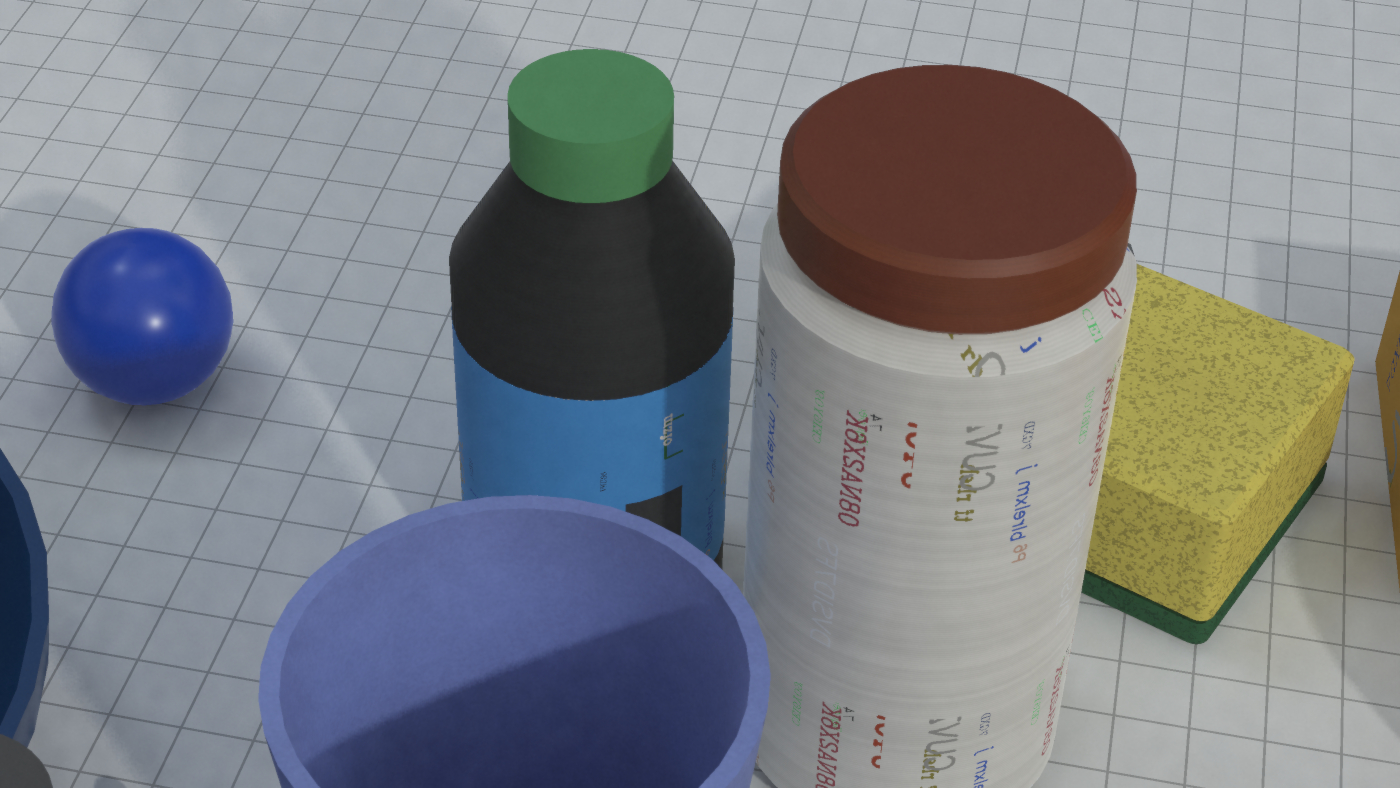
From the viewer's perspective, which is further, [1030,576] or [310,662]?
[1030,576]

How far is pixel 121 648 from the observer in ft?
1.646

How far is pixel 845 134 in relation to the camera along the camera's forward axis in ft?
1.317

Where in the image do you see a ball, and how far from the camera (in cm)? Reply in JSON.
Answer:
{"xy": [142, 316], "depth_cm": 53.1}

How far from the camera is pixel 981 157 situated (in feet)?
1.304

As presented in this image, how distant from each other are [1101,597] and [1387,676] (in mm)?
60

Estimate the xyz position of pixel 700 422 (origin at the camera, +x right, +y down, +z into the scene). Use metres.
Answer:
(0.000, 0.005, 0.470)

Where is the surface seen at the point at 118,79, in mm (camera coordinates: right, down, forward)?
(-156, -84, 656)

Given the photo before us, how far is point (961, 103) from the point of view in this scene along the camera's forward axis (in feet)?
1.342

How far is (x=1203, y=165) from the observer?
0.638 metres

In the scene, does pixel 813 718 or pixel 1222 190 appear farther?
pixel 1222 190

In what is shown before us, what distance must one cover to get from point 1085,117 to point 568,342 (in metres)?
0.102

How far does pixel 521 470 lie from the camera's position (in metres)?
0.469

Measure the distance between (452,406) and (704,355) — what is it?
11.6 cm

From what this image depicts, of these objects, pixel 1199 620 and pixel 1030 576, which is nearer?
pixel 1030 576

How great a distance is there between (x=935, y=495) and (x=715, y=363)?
2.93 inches

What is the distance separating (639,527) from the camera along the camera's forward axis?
1.260 ft

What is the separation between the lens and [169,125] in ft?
2.101
